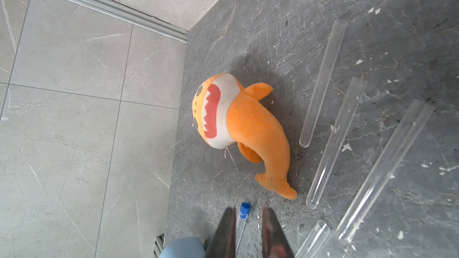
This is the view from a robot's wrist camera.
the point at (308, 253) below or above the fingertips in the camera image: below
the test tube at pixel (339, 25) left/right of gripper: right
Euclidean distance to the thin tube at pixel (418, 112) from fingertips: 164mm
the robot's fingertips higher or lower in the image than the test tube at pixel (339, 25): lower
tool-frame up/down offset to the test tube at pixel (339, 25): 63mm up
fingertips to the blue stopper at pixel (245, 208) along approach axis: 156mm
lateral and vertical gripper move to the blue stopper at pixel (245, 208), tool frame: 12mm left, 200mm down
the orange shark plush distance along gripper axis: 180mm
